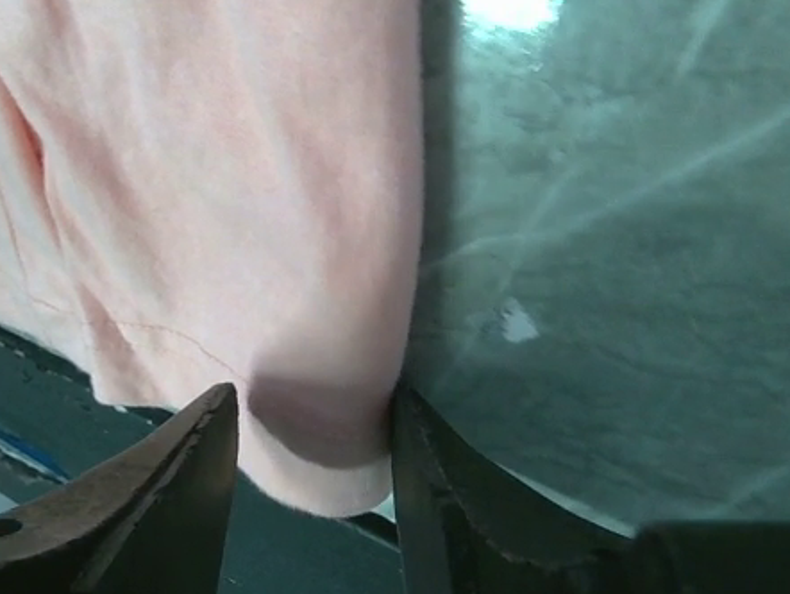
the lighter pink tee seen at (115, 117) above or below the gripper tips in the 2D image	above
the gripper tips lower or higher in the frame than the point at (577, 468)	higher
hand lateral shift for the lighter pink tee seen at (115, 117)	0.04 metres left
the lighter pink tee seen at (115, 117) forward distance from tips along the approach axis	0.04 metres
